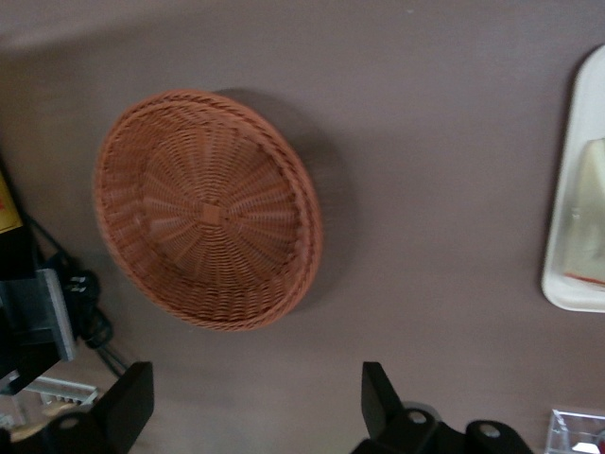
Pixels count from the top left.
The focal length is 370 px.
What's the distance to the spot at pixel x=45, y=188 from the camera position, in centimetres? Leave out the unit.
54.4

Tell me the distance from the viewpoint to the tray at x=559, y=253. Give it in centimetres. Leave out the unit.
38.5

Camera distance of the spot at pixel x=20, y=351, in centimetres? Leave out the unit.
54.5

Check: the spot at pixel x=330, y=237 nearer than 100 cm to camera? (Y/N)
Y

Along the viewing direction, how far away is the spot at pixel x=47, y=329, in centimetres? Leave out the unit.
55.2

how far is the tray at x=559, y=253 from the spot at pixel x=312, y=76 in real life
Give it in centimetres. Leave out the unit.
32.3

